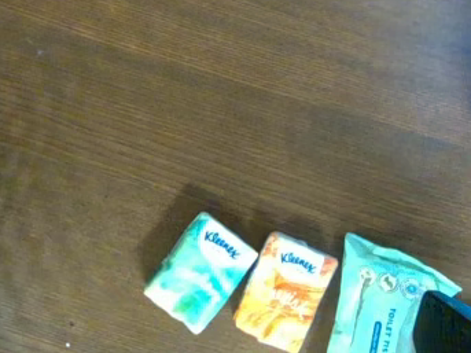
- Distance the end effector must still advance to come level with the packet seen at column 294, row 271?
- 18.9 centimeters
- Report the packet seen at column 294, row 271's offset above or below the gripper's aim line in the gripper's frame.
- 14.4 centimeters down
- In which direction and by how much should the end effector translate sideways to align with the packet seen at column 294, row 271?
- 7.0 centimeters right
